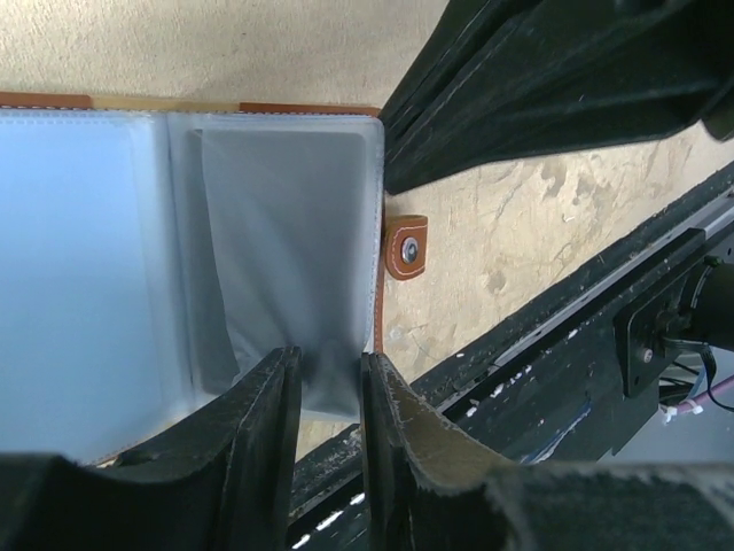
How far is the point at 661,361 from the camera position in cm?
36.3

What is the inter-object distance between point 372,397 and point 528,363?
0.186 metres

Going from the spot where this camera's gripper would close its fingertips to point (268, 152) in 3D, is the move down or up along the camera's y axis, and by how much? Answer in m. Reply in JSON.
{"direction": "up", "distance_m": 0.058}

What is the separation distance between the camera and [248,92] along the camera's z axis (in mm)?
158

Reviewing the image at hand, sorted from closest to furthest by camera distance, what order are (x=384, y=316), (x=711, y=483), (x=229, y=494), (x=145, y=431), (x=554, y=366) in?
(x=711, y=483) < (x=229, y=494) < (x=145, y=431) < (x=384, y=316) < (x=554, y=366)

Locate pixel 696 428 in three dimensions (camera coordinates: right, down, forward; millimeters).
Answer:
(304, 141, 455)

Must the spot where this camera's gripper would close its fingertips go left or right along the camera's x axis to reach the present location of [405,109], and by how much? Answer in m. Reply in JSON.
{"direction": "right", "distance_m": 0.020}

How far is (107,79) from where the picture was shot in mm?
134

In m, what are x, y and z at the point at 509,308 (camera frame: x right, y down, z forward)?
(0.076, 0.017, 0.265)

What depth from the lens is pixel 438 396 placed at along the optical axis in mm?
249

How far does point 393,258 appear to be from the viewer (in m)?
0.197

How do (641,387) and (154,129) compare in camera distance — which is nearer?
(154,129)

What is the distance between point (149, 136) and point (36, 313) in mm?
57

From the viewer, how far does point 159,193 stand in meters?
0.143

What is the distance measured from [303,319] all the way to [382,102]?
0.311 ft

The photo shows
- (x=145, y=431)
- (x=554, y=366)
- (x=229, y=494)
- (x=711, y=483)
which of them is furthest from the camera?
(x=554, y=366)

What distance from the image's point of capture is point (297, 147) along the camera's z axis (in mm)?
128

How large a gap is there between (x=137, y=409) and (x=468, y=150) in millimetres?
123

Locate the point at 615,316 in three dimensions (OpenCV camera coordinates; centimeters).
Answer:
(16.4, 2.7, 32.8)

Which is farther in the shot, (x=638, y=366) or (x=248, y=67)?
(x=638, y=366)

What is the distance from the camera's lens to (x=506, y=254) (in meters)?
0.253

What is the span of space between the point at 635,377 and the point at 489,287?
0.560ft

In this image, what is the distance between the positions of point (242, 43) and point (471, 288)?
0.149 meters

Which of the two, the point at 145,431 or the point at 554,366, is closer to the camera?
the point at 145,431

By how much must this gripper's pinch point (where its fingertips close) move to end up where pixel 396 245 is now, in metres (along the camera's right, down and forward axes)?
(0.023, -0.037, 0.047)

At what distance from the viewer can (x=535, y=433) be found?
0.971 ft

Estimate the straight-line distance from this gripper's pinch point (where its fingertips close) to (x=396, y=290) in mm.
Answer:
73
